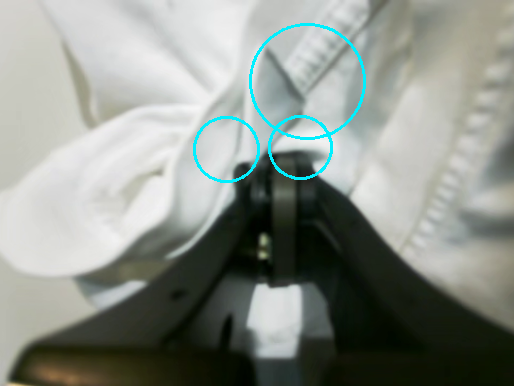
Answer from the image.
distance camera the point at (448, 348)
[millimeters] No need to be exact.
58
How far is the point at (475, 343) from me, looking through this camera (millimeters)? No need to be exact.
58
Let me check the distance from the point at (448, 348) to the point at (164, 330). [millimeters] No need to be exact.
63
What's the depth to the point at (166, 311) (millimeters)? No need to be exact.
74
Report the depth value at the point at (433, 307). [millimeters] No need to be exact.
68
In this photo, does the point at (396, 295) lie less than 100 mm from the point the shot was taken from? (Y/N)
Y.
